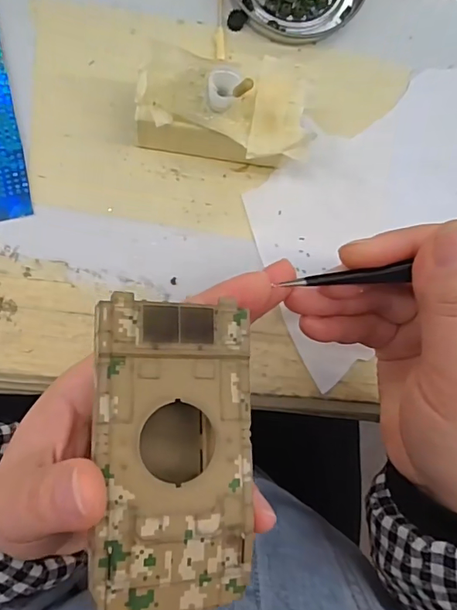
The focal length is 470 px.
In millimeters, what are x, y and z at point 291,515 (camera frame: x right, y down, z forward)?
(37, 124, 278)

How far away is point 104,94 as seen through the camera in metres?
0.25

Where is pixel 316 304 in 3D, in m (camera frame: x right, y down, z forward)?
(0.035, 0.000, 0.193)

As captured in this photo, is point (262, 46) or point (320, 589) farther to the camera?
point (262, 46)

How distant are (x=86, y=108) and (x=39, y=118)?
25 millimetres

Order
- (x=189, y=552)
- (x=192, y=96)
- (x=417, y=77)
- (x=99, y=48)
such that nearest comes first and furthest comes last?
1. (x=189, y=552)
2. (x=192, y=96)
3. (x=99, y=48)
4. (x=417, y=77)

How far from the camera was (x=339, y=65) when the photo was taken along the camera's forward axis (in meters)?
0.27

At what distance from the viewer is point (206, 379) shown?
0.502 feet

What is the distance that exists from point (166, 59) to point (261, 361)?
152 mm

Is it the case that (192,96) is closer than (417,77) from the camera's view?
Yes

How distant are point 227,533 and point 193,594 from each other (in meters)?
0.02

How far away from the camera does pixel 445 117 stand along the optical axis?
28.0cm

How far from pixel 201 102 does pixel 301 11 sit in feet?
0.31

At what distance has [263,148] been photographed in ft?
0.74

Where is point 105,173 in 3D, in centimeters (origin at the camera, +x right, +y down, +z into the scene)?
(-6.5, -6.9, 24.8)

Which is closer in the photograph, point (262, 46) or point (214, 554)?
point (214, 554)

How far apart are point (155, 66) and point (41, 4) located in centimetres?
8.8

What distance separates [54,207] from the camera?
0.793ft

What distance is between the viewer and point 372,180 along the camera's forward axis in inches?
10.57

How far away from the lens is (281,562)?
24.0 centimetres

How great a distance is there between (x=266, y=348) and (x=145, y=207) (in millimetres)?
98

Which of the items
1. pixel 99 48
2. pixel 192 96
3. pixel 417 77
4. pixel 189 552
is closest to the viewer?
pixel 189 552

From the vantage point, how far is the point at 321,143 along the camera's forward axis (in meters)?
0.26
